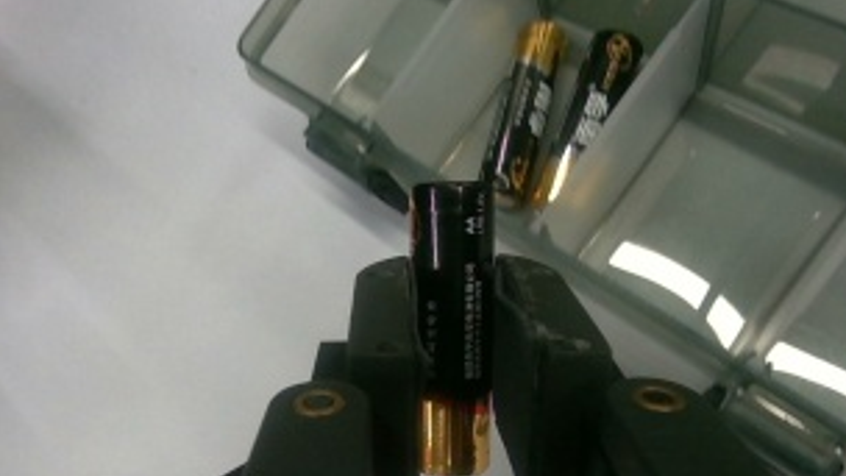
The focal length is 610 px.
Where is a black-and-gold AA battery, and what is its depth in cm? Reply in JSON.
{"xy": [452, 204], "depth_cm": 9.0}
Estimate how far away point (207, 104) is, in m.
0.211
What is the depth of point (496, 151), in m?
0.157
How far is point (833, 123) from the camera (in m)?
0.135
